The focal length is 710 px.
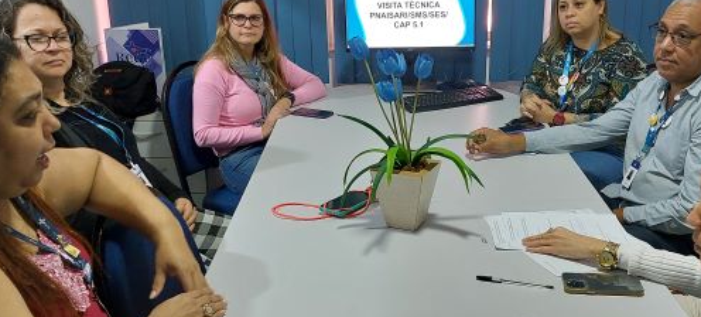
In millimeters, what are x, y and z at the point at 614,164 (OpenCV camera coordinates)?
(972, 23, 2564)

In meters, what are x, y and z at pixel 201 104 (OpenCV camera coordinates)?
(-0.54, -0.20, 2.64)

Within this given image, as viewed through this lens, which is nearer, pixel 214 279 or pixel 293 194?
pixel 214 279

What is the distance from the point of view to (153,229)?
150cm

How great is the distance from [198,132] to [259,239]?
3.45 feet

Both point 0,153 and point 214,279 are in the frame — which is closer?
point 0,153

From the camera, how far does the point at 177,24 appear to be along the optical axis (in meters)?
3.60

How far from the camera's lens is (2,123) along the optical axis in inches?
42.1

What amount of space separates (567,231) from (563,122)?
48.5 inches

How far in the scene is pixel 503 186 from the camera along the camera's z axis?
6.58ft

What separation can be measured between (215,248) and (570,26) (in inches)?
67.1

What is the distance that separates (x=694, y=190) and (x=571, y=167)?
1.27 feet

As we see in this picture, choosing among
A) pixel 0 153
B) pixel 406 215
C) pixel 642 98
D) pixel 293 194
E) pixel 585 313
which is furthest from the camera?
pixel 642 98

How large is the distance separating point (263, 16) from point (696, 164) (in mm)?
1733

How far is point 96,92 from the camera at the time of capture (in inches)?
116

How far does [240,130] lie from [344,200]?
3.02 feet

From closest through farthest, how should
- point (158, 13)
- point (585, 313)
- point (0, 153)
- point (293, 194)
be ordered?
1. point (0, 153)
2. point (585, 313)
3. point (293, 194)
4. point (158, 13)

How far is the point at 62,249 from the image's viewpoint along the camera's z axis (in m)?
1.30

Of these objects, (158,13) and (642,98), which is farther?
(158,13)

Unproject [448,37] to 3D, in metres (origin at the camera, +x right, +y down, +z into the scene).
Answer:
(0.48, -0.59, 3.42)

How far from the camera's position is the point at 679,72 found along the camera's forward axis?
2055 millimetres

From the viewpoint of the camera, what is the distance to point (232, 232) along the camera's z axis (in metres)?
1.72

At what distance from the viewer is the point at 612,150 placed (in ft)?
8.71
